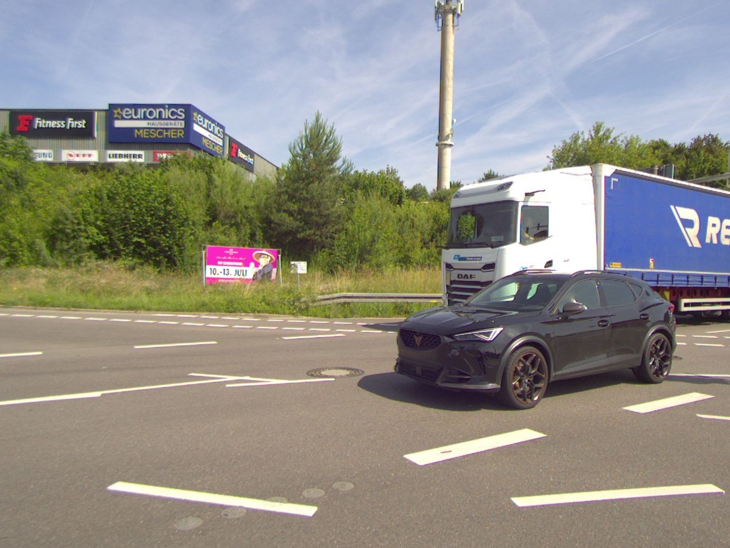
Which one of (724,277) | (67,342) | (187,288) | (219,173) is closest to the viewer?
(67,342)

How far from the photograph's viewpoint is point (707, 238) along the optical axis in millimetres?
14988

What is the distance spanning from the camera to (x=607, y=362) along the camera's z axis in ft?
21.1

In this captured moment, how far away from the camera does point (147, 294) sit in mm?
16914

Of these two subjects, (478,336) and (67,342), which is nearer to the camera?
(478,336)

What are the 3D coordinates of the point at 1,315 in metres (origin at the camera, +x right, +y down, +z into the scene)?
(-9.46, 1.02, 13.75)

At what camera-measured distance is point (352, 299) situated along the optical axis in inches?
679

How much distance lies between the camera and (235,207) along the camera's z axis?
2844 cm

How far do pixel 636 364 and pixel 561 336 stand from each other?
2779 mm

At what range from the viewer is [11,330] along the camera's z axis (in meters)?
11.1

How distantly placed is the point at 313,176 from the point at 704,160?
48.5 metres

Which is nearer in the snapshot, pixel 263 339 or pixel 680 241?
pixel 263 339

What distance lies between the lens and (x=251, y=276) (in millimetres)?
21165

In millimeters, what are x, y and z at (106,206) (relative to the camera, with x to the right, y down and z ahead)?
(-11181, -2821, 22644)

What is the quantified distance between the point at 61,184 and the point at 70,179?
79 centimetres

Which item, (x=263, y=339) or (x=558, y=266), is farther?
(x=558, y=266)

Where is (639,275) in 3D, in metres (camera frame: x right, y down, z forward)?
(7.23, 0.02, 13.21)

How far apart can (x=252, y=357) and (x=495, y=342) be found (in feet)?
14.3

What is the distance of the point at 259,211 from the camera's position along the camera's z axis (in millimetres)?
30625

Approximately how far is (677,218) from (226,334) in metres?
12.5

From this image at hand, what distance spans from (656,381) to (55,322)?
12.7 m

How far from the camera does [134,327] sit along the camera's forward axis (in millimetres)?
12092

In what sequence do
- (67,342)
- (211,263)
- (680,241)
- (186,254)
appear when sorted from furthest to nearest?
(186,254), (211,263), (680,241), (67,342)
